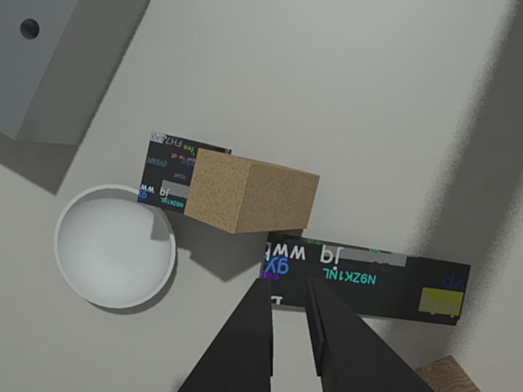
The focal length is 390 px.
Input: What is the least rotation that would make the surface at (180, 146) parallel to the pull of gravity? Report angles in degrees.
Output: 90 degrees.
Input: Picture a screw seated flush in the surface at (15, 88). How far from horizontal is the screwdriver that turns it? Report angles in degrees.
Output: 90 degrees.
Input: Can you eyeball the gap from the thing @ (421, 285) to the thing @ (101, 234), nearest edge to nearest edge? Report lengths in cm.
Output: 6.7 centimeters.
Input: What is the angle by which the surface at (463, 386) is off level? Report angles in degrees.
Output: 90 degrees.
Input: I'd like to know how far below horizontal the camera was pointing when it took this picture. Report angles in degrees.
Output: 83 degrees.
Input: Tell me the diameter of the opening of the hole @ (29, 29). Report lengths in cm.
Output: 1.3 centimeters.
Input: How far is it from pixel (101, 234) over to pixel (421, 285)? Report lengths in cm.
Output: 26.4 centimeters.
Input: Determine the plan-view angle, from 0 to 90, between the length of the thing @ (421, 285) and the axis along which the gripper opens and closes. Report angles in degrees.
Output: 8 degrees.
